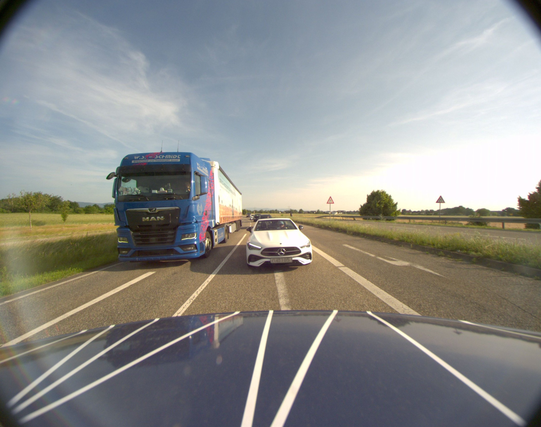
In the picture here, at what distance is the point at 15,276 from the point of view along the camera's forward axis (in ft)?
19.6

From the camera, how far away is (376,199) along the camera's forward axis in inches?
1261

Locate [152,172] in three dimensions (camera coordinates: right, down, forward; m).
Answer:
(-3.56, -1.30, 5.70)

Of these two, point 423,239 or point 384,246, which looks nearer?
point 423,239

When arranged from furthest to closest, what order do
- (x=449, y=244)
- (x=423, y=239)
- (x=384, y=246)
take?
(x=384, y=246), (x=423, y=239), (x=449, y=244)

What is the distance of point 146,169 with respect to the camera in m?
5.76

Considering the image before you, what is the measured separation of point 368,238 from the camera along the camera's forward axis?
10.5 metres

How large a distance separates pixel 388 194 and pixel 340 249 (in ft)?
97.8

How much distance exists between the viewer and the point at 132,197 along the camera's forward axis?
18.5ft

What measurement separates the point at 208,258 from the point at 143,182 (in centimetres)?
373

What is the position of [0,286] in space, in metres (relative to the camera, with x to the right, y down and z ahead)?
(-7.53, 1.97, 5.28)

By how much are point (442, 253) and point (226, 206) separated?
381 inches

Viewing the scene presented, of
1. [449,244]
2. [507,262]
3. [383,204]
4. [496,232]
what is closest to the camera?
[507,262]

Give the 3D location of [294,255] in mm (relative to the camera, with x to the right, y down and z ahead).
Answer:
(594, 1035, 4876)

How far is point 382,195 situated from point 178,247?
34.0 metres

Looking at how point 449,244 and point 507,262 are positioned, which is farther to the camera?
point 449,244

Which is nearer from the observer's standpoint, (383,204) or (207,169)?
(207,169)

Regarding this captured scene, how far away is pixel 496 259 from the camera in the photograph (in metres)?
5.18

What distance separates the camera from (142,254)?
552 cm

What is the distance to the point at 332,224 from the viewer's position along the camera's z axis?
16.7 metres

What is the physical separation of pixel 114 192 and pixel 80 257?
5046 millimetres

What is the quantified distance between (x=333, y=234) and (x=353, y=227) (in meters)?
1.60

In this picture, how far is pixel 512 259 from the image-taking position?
4.82m
